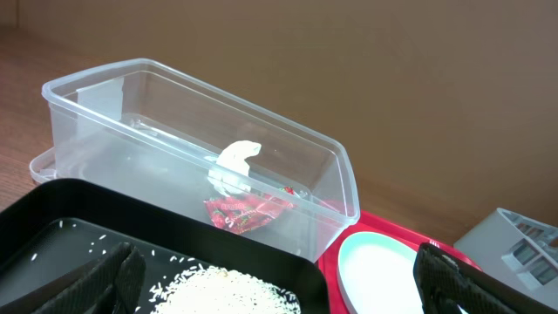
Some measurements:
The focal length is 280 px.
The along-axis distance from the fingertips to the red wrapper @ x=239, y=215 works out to 15.3 centimeters.
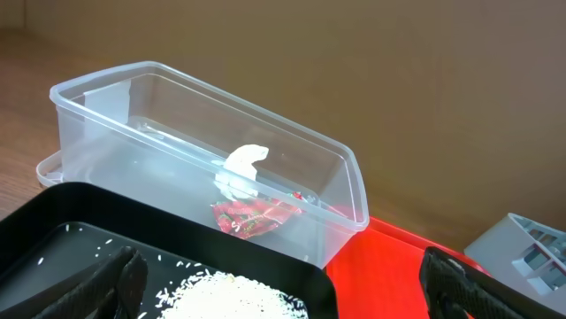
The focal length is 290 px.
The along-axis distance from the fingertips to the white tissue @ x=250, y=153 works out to 27.4 centimeters.
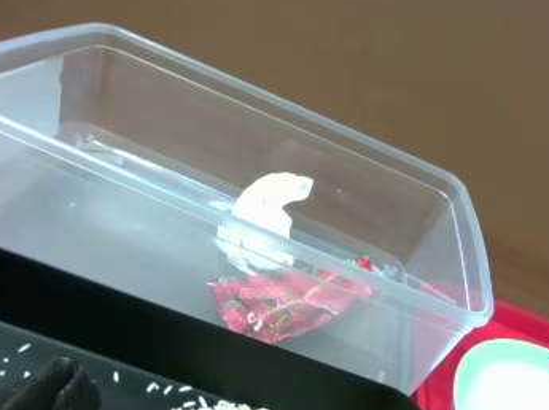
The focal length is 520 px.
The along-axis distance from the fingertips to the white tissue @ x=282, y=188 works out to 27.5 centimeters.
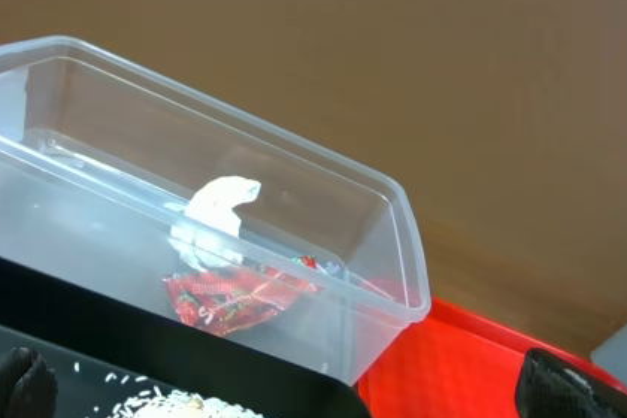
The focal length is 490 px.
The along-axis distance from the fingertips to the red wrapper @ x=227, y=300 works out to 15.3 centimeters.
